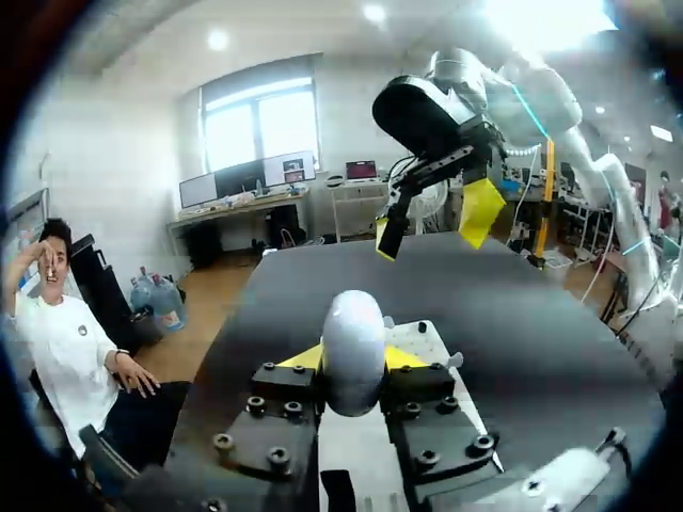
So how far away from us is the spot at pixel 487,284 in this picture?
roughly 0.4 m
Roughly how far is the spot at pixel 454,117 from the spot at pixel 197,225 in the actual scene?
roughly 3.1 m
which of the spot at pixel 454,117 and the spot at pixel 304,92 does the camera see from farther away
the spot at pixel 304,92
Let me know how far beyond the spot at pixel 515,399 the spot at pixel 202,161 sits along the viewing direction.
roughly 2.2 m
What's the length of the vector from the spot at pixel 202,161 to the spot at pixel 515,399?
roughly 3.4 m
Give the 3D distance separating the spot at pixel 219,178 and the spot at pixel 487,284.
roughly 2.7 m
